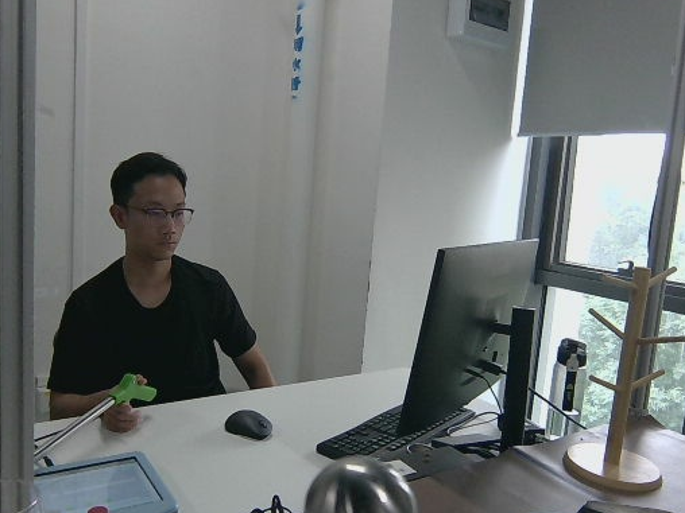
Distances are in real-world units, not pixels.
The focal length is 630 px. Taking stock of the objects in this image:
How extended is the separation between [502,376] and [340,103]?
5.275 feet

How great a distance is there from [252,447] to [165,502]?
306 millimetres

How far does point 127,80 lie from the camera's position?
250.7 cm

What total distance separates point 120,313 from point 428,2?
171.6 cm

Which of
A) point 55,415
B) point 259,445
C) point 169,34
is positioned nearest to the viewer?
point 259,445

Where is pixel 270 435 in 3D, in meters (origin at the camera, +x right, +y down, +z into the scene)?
(-0.152, 0.378, 1.309)

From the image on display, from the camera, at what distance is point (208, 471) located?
113.0 centimetres

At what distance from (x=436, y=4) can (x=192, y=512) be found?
2.17m

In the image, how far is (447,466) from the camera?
3.570 feet

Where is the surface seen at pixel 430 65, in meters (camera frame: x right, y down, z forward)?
(0.351, -0.764, 2.542)

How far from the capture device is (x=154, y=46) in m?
2.55

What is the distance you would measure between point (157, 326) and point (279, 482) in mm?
669

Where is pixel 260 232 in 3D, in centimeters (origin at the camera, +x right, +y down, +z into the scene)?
(-38.2, -11.4, 292.4)

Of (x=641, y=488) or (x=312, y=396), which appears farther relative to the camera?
(x=312, y=396)

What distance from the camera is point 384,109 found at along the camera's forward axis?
2422mm

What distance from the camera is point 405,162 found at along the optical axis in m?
2.53

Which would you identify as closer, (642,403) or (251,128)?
(642,403)

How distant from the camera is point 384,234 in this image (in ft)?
8.24

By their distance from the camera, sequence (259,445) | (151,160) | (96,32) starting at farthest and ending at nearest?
(96,32) > (151,160) > (259,445)

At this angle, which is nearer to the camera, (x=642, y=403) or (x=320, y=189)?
(x=642, y=403)

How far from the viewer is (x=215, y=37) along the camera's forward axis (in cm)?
269.6

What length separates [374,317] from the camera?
254.0 cm

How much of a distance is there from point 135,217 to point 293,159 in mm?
1242
